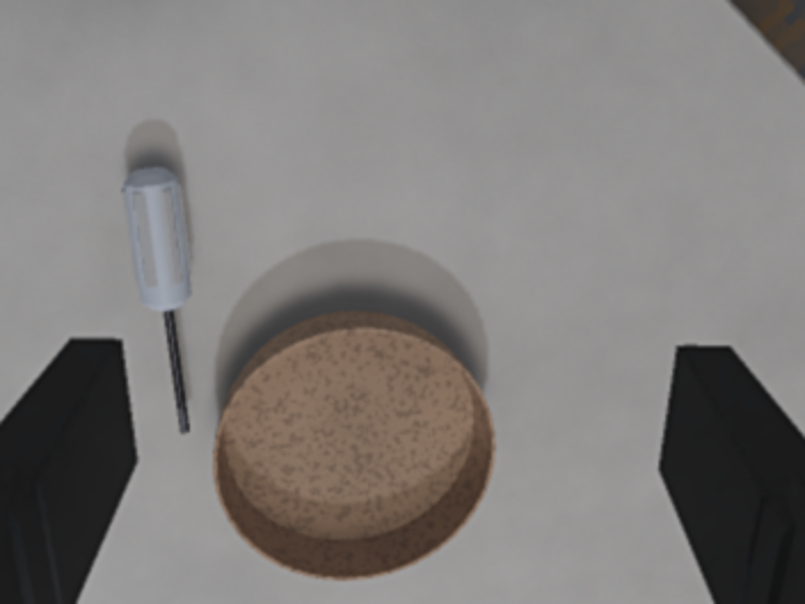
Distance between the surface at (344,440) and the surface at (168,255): 10 centimetres
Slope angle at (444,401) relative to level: 0 degrees
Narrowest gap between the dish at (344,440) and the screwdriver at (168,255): 1 centimetre
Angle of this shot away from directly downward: 24 degrees
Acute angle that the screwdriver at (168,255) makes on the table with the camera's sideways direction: 87 degrees
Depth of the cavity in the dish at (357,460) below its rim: 2 centimetres
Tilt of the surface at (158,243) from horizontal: 8 degrees
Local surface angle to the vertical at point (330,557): 7 degrees
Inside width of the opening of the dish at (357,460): 10 centimetres
